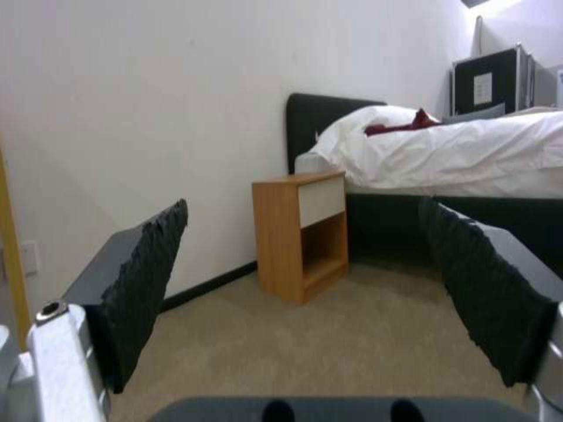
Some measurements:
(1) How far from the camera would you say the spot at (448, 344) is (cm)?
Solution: Approximately 98.9cm.
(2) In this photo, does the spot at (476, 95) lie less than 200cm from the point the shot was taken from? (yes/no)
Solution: no
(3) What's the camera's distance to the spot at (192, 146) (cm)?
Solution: Depth: 150.7cm.
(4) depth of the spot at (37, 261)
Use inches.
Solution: I'd estimate 43.4in.
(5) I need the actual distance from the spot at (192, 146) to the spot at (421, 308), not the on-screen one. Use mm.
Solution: roughly 1240mm
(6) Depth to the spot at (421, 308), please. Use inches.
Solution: Estimated at 48.2in.
